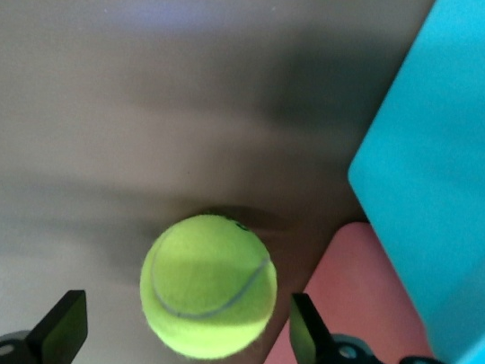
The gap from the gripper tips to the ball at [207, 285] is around 2.3 cm.
